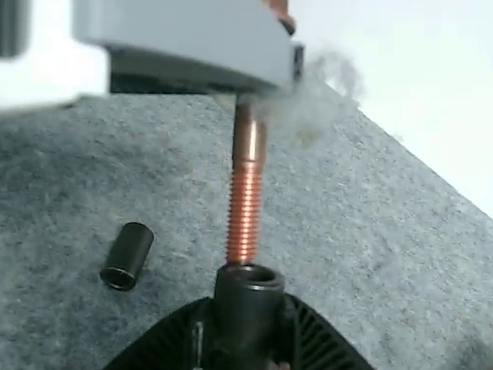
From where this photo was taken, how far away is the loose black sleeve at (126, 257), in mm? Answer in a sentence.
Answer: The z-distance from the camera to the loose black sleeve at (126, 257) is 213 mm.
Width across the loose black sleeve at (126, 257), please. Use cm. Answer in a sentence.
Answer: The real width of the loose black sleeve at (126, 257) is roughly 1.8 cm.
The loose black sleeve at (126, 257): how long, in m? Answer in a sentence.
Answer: The object referred to as the loose black sleeve at (126, 257) is roughly 0.037 m long.
